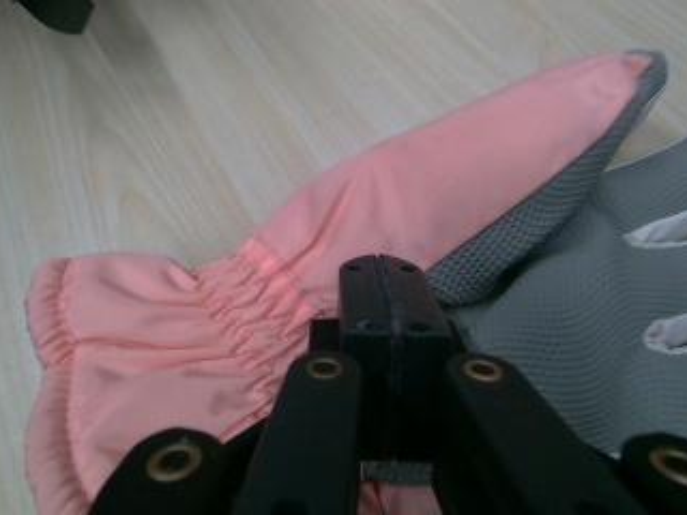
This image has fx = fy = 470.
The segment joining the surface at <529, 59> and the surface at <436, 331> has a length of 6.4 in.
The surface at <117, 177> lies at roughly 7.0 in from the camera.
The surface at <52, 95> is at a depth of 7.9 in.
